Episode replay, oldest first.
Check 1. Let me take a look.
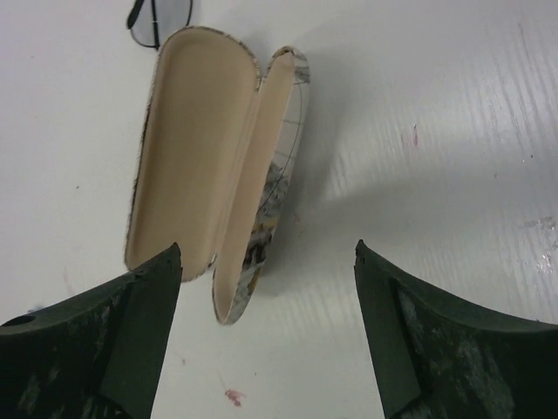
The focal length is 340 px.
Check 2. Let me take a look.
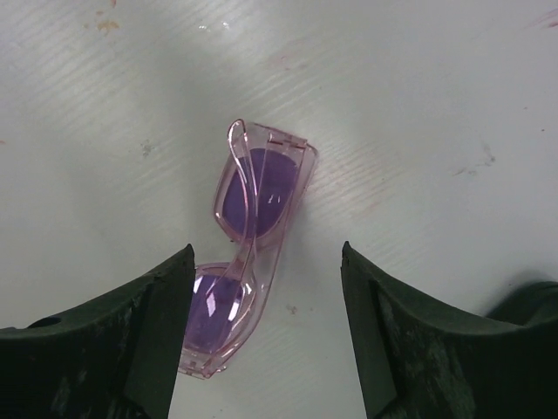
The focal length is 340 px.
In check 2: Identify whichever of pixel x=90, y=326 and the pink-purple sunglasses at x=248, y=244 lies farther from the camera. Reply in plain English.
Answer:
The pink-purple sunglasses at x=248, y=244 is further.
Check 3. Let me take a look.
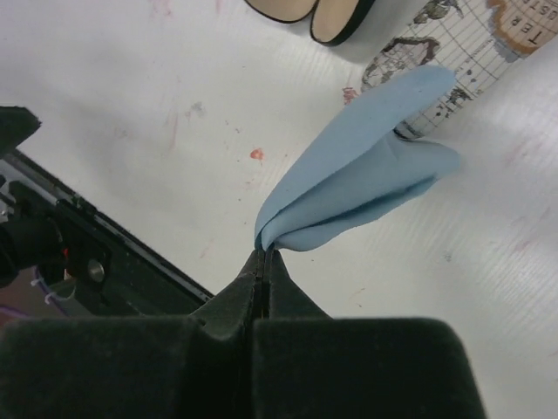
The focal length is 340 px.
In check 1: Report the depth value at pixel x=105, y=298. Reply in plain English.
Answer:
9.2 cm or so.
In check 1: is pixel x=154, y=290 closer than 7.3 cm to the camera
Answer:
no
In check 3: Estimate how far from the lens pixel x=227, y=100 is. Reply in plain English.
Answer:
30.0 cm, roughly.
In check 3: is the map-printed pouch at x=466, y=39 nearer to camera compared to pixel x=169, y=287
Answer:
yes
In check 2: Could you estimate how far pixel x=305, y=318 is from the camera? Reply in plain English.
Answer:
20.9 cm or so.
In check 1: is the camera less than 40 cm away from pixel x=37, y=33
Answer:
yes
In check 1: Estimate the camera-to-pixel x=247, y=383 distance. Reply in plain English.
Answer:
25.6 cm, roughly.
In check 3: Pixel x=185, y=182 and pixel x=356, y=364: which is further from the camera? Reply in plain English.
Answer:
Pixel x=185, y=182.
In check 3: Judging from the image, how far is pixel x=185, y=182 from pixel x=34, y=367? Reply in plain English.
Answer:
Straight line: 32.2 cm.
